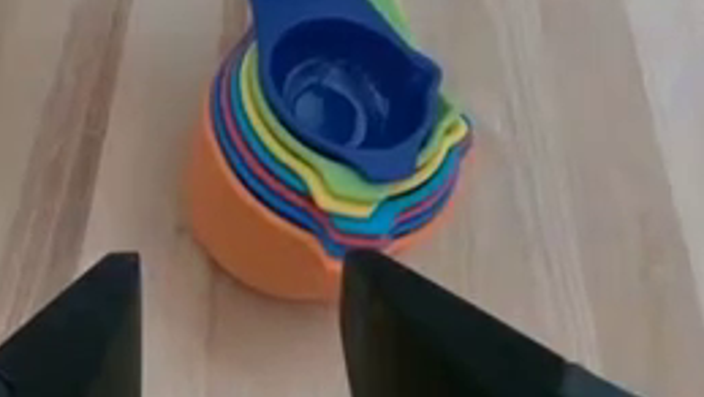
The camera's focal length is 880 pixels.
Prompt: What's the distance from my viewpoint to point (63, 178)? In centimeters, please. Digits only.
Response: 29.4

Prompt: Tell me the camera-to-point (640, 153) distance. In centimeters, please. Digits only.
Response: 40.8

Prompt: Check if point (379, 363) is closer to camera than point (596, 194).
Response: Yes.

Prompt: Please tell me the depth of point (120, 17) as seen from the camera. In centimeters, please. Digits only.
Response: 34.0

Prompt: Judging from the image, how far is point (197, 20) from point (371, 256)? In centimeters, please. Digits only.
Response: 26.9

